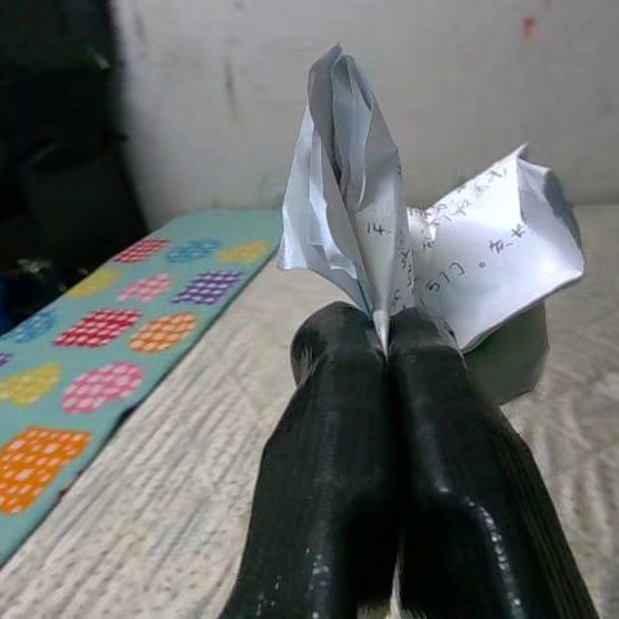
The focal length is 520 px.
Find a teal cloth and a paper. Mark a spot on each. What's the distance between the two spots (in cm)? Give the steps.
Teal cloth: pixel (5, 445), depth ~ 74.4 cm
Paper: pixel (476, 257), depth ~ 12.7 cm
Difference in the image plane ~ 56.2 cm
Depth difference = 74.4 - 12.7 = 61.7 cm
Straight-line distance = sqrt(difference in the image plane**2 + depth difference**2) = sqrt(56.2**2 + 61.7**2) = 83.5 cm
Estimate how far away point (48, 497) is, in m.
0.640
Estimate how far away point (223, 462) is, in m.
0.648
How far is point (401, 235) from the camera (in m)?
0.115
